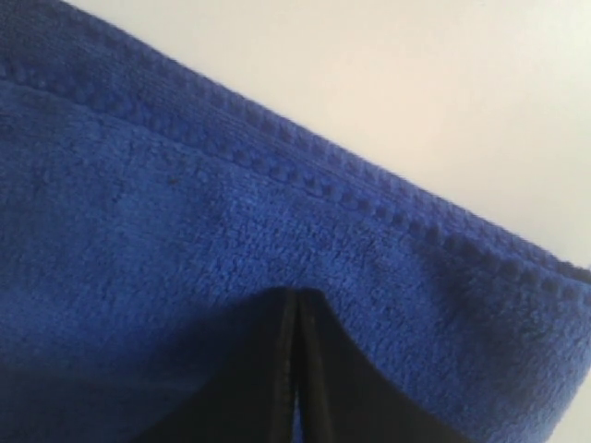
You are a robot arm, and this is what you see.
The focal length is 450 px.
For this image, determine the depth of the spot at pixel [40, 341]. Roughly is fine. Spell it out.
twelve centimetres

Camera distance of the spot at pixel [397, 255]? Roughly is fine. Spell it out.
twelve centimetres

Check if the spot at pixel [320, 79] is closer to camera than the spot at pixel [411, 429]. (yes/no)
no

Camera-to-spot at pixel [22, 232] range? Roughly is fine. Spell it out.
twelve centimetres

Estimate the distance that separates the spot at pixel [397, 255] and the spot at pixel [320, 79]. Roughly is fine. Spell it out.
five centimetres

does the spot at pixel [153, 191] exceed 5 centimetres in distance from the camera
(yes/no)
yes

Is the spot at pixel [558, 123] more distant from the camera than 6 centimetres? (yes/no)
yes

